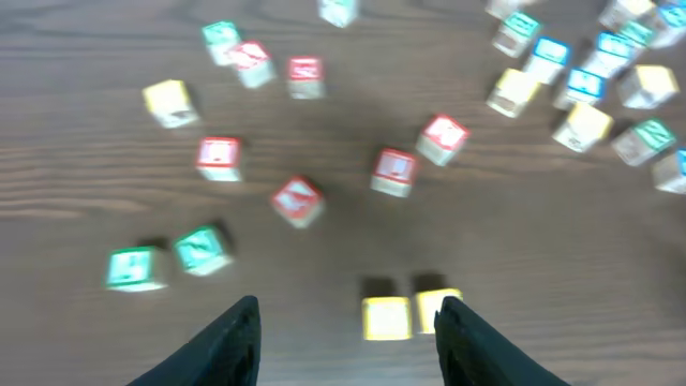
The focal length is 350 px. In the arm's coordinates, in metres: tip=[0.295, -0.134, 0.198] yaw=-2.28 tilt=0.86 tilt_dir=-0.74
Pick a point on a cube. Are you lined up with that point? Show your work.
Cube: pixel (444, 135)
Going straight down, the gripper lands at: (334, 333)
Gap right in the image ≈ 0.097 m
Gap up in the image ≈ 0.169 m
Image right, in the arm's axes = (cos(yaw), sin(yaw)) = (cos(-2.28), sin(-2.28)) = (-0.651, -0.759)
Image up, in the arm's axes = (-sin(yaw), cos(yaw)) = (0.759, -0.651)
Move = gap right × image right + gap up × image up = 0.097 × (-0.651, -0.759) + 0.169 × (0.759, -0.651) = (0.065, -0.184) m
Target = tip + move = (0.295, -0.134) + (0.065, -0.184) = (0.360, -0.318) m
Distance to move = √(0.065² + (-0.184)²) = 0.195 m
Lined up (within 0.02 m)? 0.195 ≥ 0.02, so no
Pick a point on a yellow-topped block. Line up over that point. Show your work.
Yellow-topped block: pixel (384, 310)
Going straight down, the gripper lands at: (334, 333)
Gap right in the image ≈ 0.037 m
Gap up in the image ≈ 0.016 m
Image right, in the arm's axes = (cos(yaw), sin(yaw)) = (cos(-2.28), sin(-2.28)) = (-0.651, -0.759)
Image up, in the arm's axes = (-sin(yaw), cos(yaw)) = (0.759, -0.651)
Move = gap right × image right + gap up × image up = 0.037 × (-0.651, -0.759) + 0.016 × (0.759, -0.651) = (-0.012, -0.038) m
Target = tip + move = (0.295, -0.134) + (-0.012, -0.038) = (0.283, -0.172) m
Distance to move = √((-0.012)² + (-0.038)²) = 0.040 m
Lined up already (within 0.02 m)? 0.040 ≥ 0.02, so no
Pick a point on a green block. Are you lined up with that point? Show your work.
Green block: pixel (204, 256)
Going straight down, the gripper lands at: (334, 333)
Gap right in the image ≈ -0.104 m
Gap up in the image ≈ 0.055 m
Image right, in the arm's axes = (cos(yaw), sin(yaw)) = (cos(-2.28), sin(-2.28)) = (-0.651, -0.759)
Image up, in the arm's axes = (-sin(yaw), cos(yaw)) = (0.759, -0.651)
Move = gap right × image right + gap up × image up = -0.104 × (-0.651, -0.759) + 0.055 × (0.759, -0.651) = (0.109, 0.043) m
Target = tip + move = (0.295, -0.134) + (0.109, 0.043) = (0.404, -0.091) m
Distance to move = √(0.109² + 0.043²) = 0.117 m
Lined up (within 0.02 m)? 0.117 ≥ 0.02, so no
